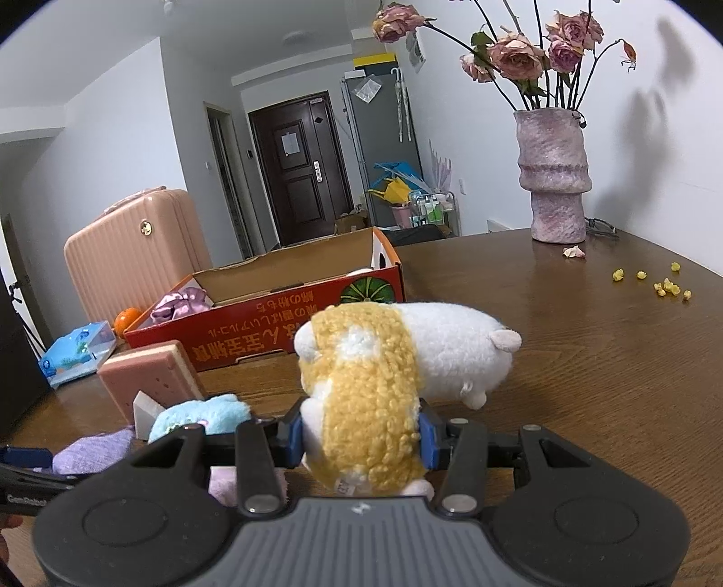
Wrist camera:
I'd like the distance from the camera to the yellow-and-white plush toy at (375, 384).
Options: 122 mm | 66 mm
122 mm
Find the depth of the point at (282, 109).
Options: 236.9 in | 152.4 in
152.4 in
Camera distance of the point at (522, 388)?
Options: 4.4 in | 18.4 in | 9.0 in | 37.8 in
9.0 in
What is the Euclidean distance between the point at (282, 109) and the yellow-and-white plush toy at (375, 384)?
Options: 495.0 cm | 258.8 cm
495.0 cm
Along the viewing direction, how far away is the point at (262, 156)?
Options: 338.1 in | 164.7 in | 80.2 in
164.7 in
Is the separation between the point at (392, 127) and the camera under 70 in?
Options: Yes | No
No
